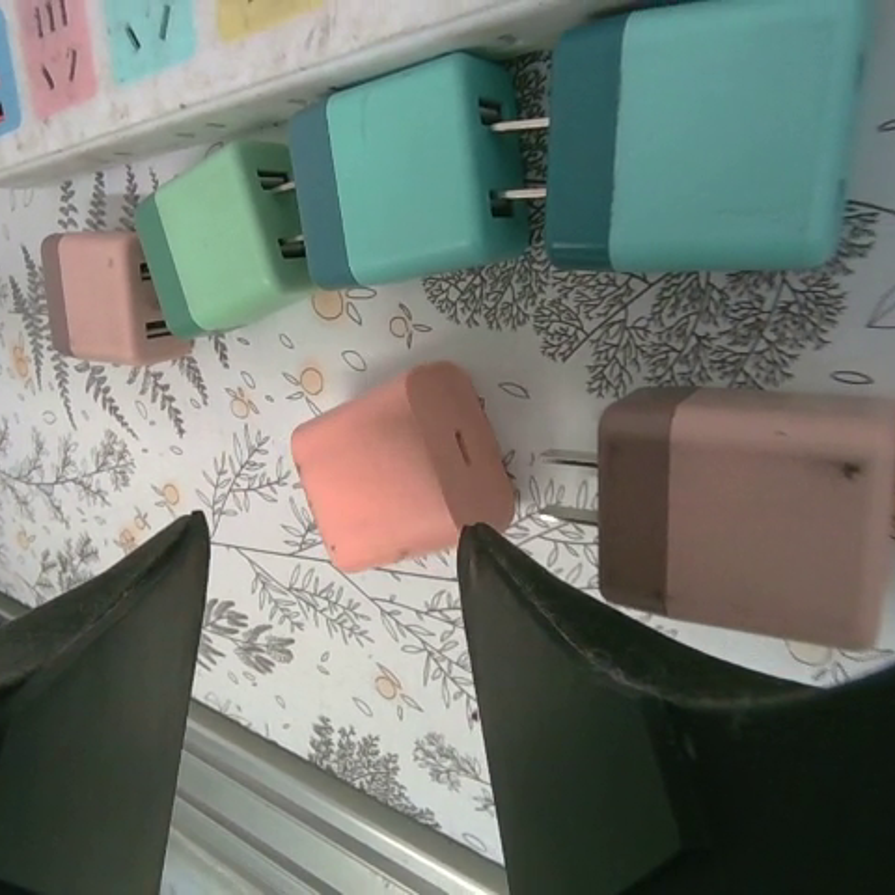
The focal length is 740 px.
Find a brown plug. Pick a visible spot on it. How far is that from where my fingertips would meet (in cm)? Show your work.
Where the fingertips would meet: at (332, 539), depth: about 14.9 cm
Brown plug: at (757, 513), depth: about 12.1 cm
Forward = object depth - fingertip depth = 12.1 - 14.9 = -2.8 cm
Right of the fingertips: about 7.1 cm
Down from the fingertips: about -0.8 cm
Straight-line distance = sqrt(forward^2 + right^2 + down^2) = sqrt((-2.8)^2 + 7.1^2 + (-0.8)^2) = 7.7 cm
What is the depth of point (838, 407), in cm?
12.1
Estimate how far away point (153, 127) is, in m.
0.190
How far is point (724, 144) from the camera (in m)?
0.112
